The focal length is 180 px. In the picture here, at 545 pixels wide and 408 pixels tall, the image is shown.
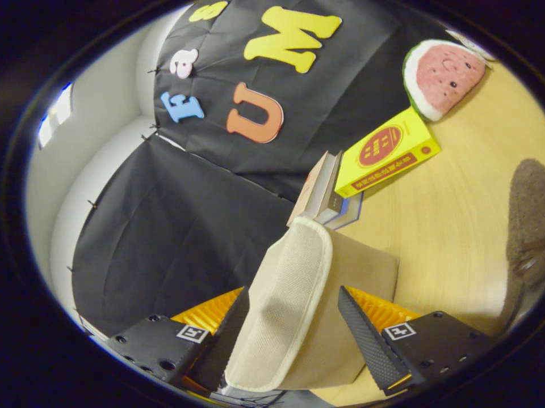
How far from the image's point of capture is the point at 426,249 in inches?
6.45

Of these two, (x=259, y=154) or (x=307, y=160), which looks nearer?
(x=307, y=160)

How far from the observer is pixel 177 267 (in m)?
0.958

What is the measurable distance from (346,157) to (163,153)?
143.3cm

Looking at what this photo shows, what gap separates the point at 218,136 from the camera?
39.93 inches

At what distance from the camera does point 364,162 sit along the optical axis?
1.184 ft

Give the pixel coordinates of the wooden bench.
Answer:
[458, 216]

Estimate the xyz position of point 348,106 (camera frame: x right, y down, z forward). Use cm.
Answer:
(26.7, -42.8, 54.9)

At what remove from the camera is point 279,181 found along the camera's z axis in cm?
103.3

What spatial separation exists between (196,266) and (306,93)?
1174mm

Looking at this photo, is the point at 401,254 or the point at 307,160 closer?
the point at 401,254

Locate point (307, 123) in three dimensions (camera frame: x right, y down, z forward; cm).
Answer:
(13.7, -39.6, 69.8)

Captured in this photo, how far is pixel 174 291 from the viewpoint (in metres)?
0.878

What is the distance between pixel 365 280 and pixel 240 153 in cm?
101.5

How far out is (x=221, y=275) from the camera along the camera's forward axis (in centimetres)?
98.4

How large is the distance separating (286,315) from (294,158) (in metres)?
0.844

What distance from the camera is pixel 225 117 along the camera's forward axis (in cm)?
88.0

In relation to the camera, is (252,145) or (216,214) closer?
(252,145)
